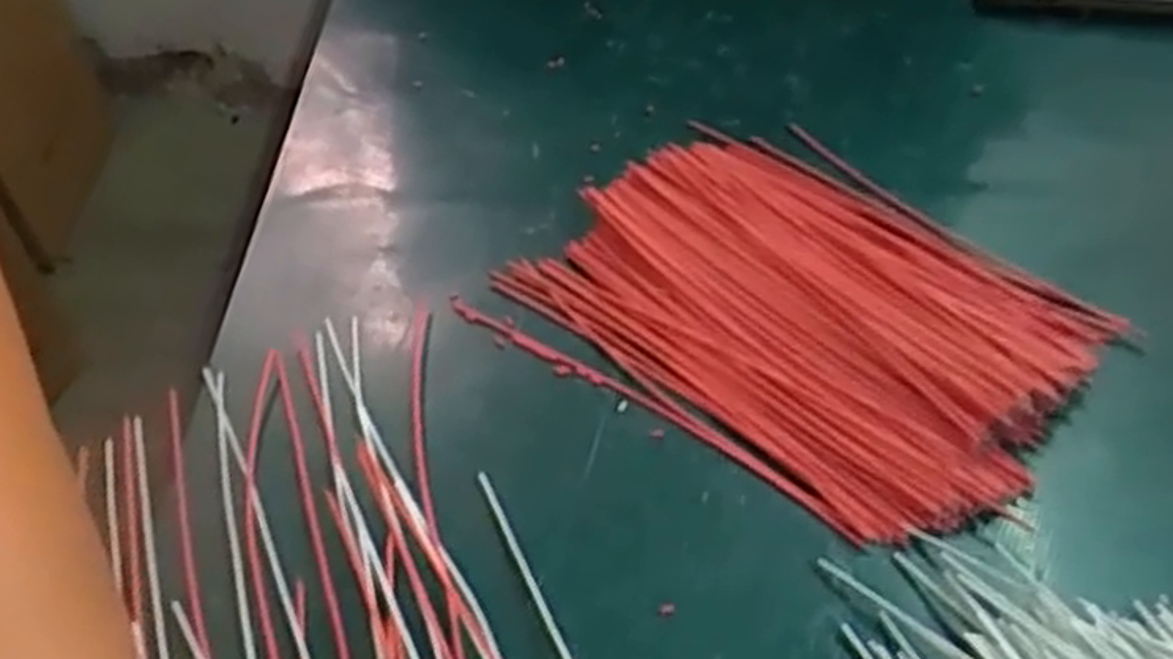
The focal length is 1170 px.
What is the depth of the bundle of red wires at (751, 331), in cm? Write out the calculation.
Endpoints: (581, 192), (1020, 452)
Real size ≈ 15.1 cm
Apparent size = sqrt((1020 - 581)^2 + (452 - 192)^2) = 510 px
Distance = focal length * real size / apparent size = 1170 * 15.1 / 510 = 34.6 cm
